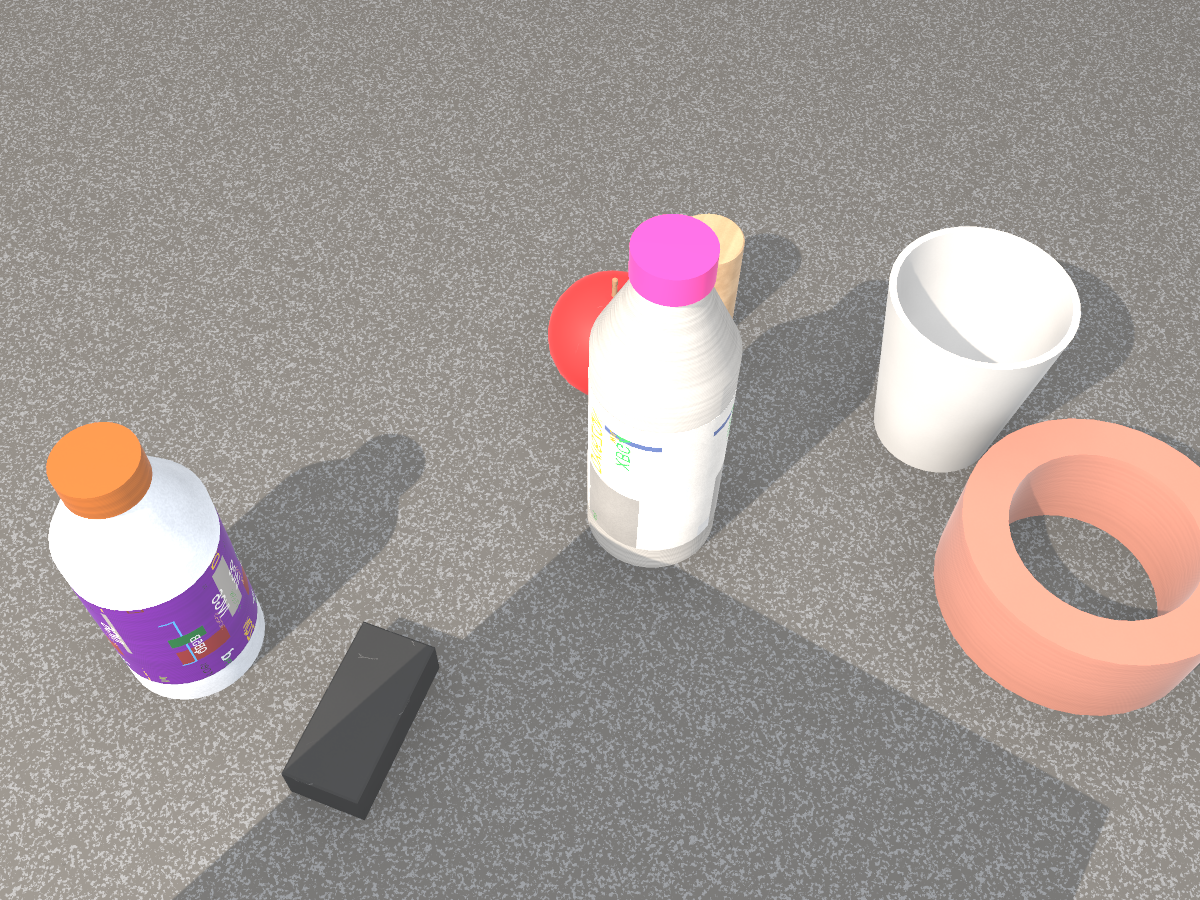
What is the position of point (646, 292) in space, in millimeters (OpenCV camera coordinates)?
(15, -52, 410)

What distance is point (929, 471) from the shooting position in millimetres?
562

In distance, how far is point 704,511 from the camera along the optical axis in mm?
510

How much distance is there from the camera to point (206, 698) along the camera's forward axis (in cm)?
49.5

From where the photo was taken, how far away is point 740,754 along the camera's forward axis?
1.592 feet

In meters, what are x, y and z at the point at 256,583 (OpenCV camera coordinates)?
(-0.146, 0.057, 0.525)

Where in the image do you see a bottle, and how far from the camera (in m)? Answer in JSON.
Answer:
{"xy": [152, 563], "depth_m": 0.419}

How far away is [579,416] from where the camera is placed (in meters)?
0.576

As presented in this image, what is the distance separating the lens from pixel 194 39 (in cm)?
72.6

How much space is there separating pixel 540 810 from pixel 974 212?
1.279ft

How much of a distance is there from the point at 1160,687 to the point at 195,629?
14.53 inches

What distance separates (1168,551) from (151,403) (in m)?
0.455

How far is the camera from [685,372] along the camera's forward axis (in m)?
0.429

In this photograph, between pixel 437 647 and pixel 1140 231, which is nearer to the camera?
pixel 437 647

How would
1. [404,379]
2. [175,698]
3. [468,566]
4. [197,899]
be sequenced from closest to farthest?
[197,899], [175,698], [468,566], [404,379]

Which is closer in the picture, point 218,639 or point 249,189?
point 218,639

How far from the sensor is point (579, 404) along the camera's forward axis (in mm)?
580

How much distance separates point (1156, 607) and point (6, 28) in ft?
2.284

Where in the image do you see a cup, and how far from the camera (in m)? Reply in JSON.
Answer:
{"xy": [973, 319], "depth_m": 0.555}
